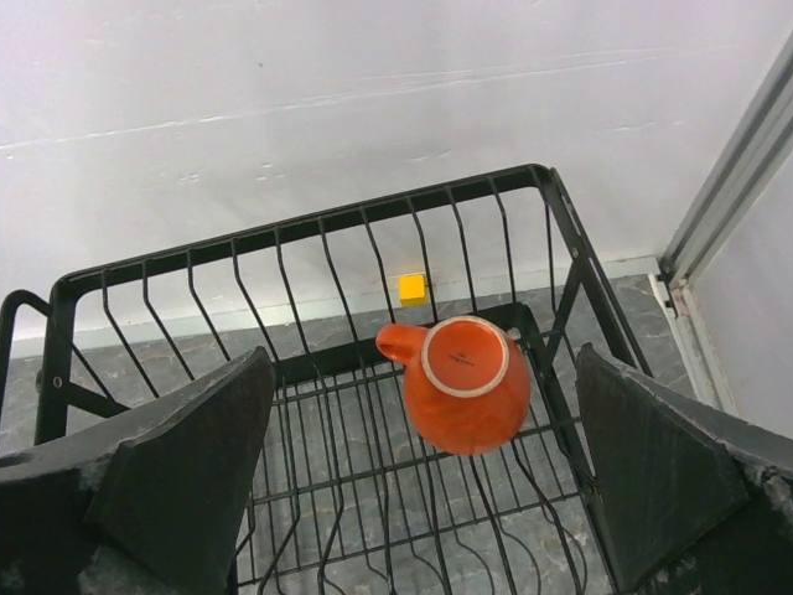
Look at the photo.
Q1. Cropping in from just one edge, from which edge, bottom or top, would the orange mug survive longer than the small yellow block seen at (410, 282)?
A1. Top

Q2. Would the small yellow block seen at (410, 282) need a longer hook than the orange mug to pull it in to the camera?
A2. Yes

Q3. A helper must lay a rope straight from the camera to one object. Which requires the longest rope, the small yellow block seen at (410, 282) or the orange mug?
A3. The small yellow block

